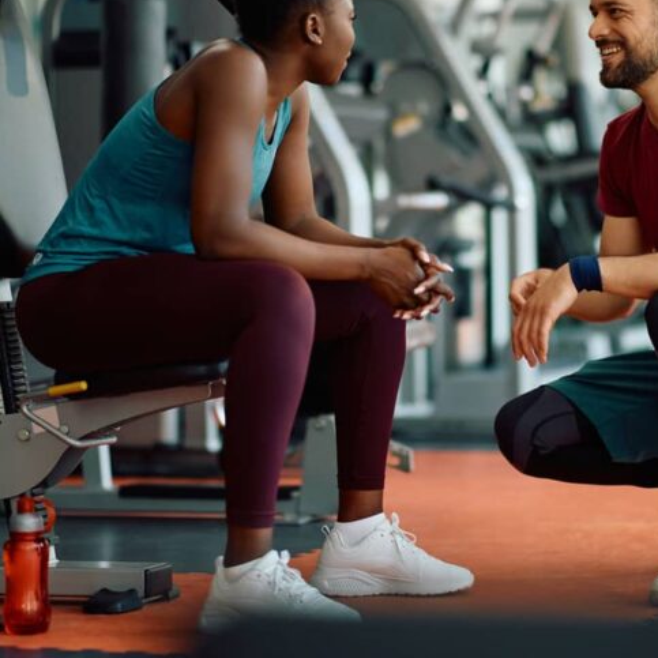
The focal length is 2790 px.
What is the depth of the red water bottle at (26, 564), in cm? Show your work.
Edges: (26, 494), (26, 635)
Actual size ≈ 18.3 cm
Size in pixels = 635 − 494 = 141 px
Depth = focal length × actual size ÷ size in pixels = 2790 × 18.3 ÷ 141 = 362.1 cm
